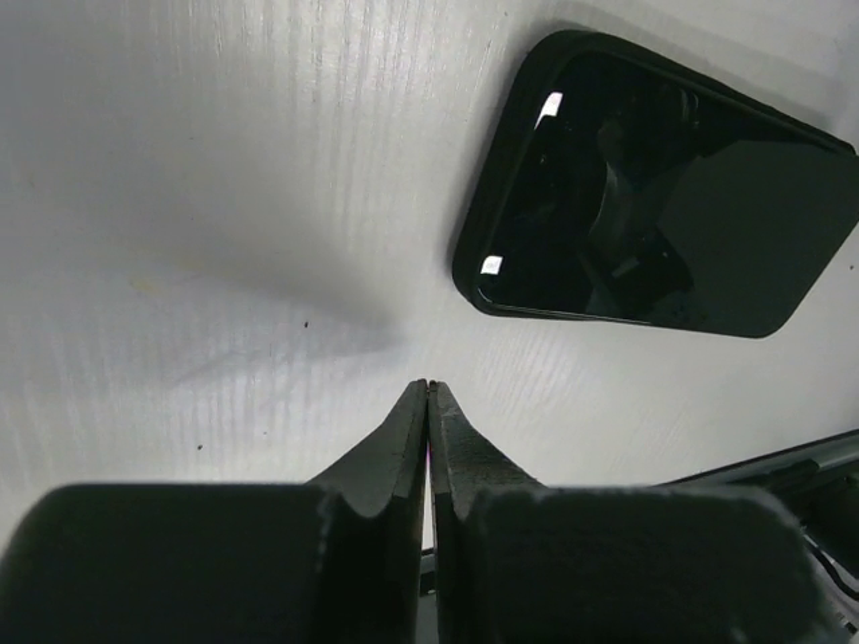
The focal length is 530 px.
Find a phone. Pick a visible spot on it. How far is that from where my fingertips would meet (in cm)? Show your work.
Where the fingertips would meet: at (427, 391), depth ~ 14.9 cm
Phone: at (646, 195), depth ~ 15.1 cm
Forward = object depth - fingertip depth = 15.1 - 14.9 = 0.2 cm
Right of the fingertips ~ 6.3 cm
Down from the fingertips ~ -5.6 cm
Distance = sqrt(forward**2 + right**2 + down**2) = sqrt(0.2**2 + 6.3**2 + (-5.6)**2) = 8.4 cm
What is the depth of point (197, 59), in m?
0.098
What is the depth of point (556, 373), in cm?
20.4
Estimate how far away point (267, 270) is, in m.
0.128
